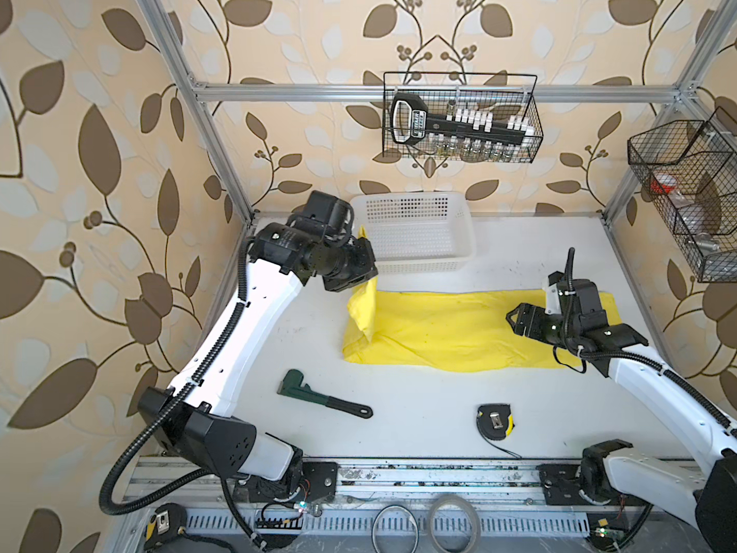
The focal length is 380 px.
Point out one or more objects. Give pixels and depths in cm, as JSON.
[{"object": "black yellow tape measure", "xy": [496, 422], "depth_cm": 80.4}, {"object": "side black wire basket", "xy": [711, 185], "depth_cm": 81.7}, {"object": "green pipe wrench", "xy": [293, 384], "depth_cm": 86.7}, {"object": "red capped item in basket", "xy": [662, 183], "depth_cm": 82.4}]
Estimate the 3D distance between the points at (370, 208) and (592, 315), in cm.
70.5
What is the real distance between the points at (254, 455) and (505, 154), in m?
0.78
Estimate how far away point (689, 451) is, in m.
0.47
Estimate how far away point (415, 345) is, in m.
0.92
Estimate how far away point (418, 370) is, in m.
0.91
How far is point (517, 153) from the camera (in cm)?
89.0
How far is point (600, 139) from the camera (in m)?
1.05
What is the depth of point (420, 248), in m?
1.15
